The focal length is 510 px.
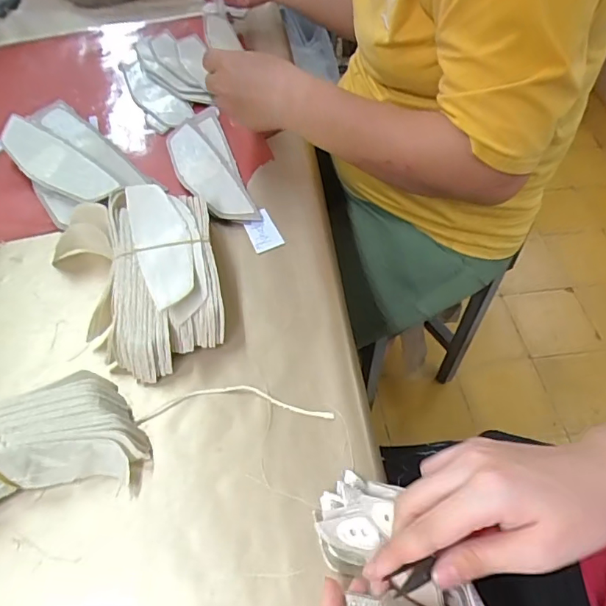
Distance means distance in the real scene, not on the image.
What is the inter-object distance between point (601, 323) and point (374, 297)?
94.6 cm

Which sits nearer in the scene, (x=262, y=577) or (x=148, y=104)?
(x=262, y=577)

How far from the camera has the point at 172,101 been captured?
61.9cm

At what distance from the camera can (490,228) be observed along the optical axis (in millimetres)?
633

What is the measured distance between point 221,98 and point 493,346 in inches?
39.14

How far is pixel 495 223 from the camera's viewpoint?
63.0 cm

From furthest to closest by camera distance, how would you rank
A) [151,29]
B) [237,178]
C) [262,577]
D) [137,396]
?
[151,29], [237,178], [137,396], [262,577]

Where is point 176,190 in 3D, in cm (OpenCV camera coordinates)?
(-13.2, -11.8, 53.4)

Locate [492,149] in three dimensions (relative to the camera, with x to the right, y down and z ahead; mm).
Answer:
(164, -132, 439)

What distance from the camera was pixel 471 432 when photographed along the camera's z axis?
1155 mm

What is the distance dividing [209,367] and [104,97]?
424 millimetres

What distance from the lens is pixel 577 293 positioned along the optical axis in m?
1.371

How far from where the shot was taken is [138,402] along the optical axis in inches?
15.25

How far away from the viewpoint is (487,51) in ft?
1.348

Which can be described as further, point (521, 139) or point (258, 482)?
point (521, 139)

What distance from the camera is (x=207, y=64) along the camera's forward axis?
1.623 ft

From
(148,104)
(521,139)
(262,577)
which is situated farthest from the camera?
(148,104)

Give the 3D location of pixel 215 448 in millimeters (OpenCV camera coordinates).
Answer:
(-64, 105, 368)

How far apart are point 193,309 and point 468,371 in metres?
0.967

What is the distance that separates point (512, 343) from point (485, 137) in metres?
0.939

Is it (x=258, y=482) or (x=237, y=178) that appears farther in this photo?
(x=237, y=178)

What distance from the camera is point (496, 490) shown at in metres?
0.264

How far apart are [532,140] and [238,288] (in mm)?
289
